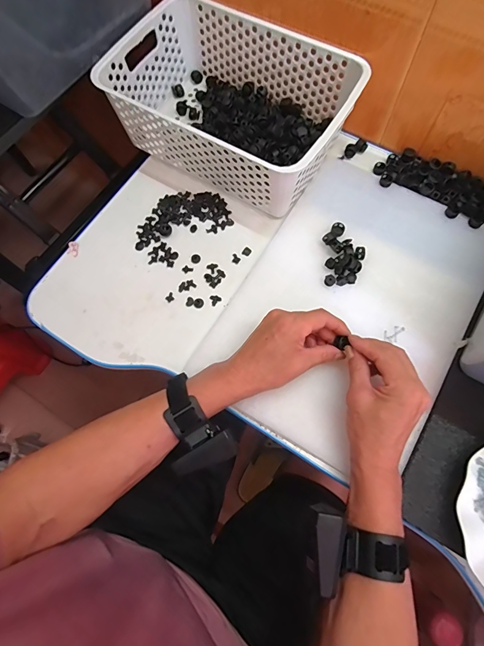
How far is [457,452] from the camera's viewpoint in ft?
1.300

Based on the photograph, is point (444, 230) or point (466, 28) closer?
point (466, 28)

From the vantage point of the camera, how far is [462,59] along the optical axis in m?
0.408

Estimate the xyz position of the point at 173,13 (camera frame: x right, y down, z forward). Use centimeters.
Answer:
(-9.7, -43.9, 52.5)

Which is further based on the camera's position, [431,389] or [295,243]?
[295,243]

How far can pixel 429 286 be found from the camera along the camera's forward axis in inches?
18.32

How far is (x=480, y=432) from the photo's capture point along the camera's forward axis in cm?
40.1

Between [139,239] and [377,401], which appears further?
[139,239]

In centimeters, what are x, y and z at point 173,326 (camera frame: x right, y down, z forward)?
(-8.7, 0.5, 47.8)

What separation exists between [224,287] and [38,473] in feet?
0.936

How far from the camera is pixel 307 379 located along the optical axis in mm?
440

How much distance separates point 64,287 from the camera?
1.659 feet

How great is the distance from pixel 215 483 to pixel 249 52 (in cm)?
64.7

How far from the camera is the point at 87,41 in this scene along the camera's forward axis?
474mm

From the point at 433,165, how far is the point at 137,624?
0.634 meters

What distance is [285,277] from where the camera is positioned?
480mm

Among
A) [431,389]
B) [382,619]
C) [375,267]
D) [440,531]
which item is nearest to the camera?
[382,619]

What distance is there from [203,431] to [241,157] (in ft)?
1.031

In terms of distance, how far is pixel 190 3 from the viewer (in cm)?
52.2

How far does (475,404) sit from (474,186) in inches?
11.73

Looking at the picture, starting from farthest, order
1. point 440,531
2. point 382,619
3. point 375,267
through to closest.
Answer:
point 375,267 → point 440,531 → point 382,619

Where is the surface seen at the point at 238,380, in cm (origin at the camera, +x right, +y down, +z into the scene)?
(-0.4, 5.9, 38.8)

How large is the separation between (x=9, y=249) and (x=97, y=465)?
1.315 metres
